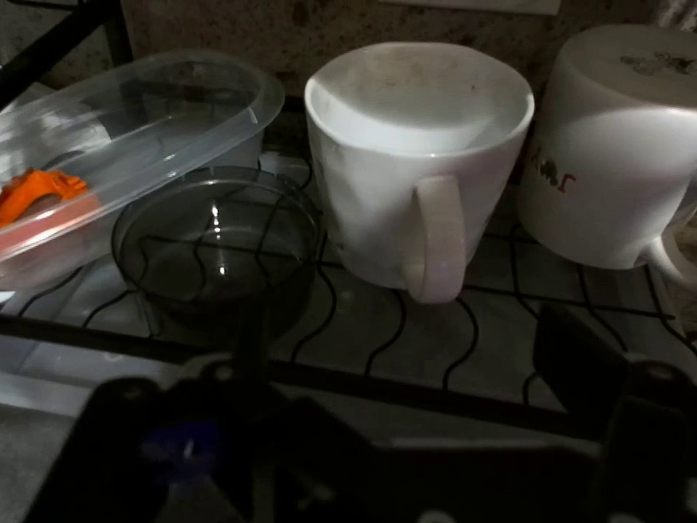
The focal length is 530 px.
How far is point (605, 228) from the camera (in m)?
0.28
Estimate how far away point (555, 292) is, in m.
0.30
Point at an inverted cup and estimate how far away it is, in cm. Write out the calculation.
Position in the image: (630, 160)
Edges: (629, 269), (689, 32)
Span in pixels = √((689 - 629)² + (269 - 32)²) = 244 px
Real span ≈ 12.7 cm
Depth = focal length × real span / span in pixels = 530 × 12.7 / 244 = 27.6 cm
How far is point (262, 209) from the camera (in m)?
0.32
